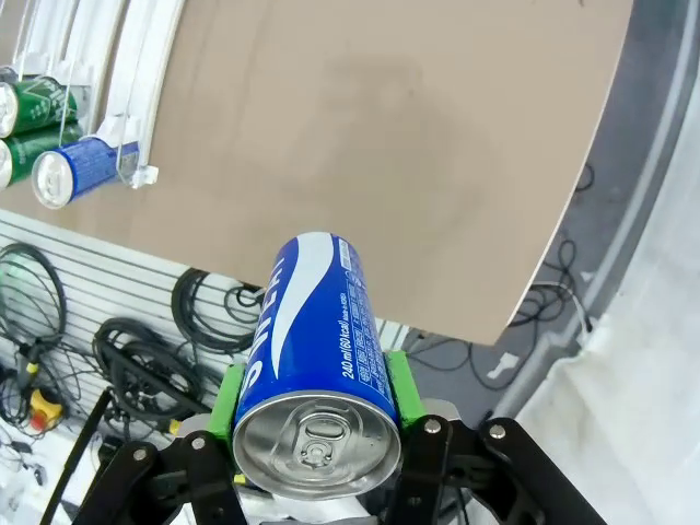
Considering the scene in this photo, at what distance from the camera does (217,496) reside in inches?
3.04

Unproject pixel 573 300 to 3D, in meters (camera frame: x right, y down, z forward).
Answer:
(1.010, 0.134, 1.610)

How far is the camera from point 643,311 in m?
1.29

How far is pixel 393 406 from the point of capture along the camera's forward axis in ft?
0.35

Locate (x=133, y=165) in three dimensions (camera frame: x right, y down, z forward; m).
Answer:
(-0.239, -0.116, 0.383)

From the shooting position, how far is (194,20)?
339mm

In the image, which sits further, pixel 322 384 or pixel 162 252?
pixel 162 252

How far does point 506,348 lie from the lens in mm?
1696

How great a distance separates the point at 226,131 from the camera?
0.40 metres

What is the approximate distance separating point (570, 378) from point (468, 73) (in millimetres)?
1568

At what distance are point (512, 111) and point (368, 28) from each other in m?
0.18

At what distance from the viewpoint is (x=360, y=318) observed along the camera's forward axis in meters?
0.14

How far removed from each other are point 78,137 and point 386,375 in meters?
0.45

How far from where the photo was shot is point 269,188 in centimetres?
42.3

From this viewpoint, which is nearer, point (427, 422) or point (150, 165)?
point (427, 422)

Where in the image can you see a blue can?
[318, 317]

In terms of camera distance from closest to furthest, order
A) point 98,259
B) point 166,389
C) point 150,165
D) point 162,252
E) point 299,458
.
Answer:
point 299,458
point 150,165
point 162,252
point 98,259
point 166,389

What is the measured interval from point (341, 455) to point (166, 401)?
2.456ft
